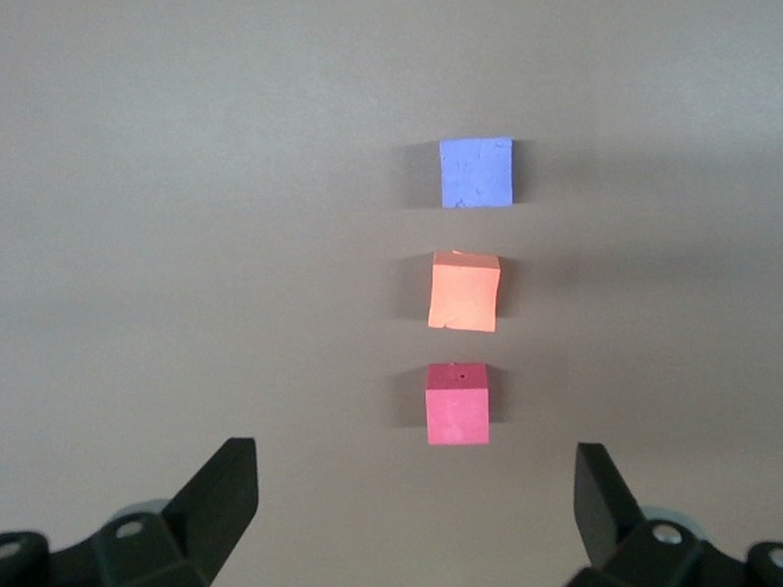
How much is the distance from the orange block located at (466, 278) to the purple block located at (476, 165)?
101 mm
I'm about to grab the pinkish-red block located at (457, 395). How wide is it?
59 mm
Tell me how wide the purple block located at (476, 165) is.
60 mm
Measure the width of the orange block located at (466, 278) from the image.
60 mm
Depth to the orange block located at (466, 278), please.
492 mm
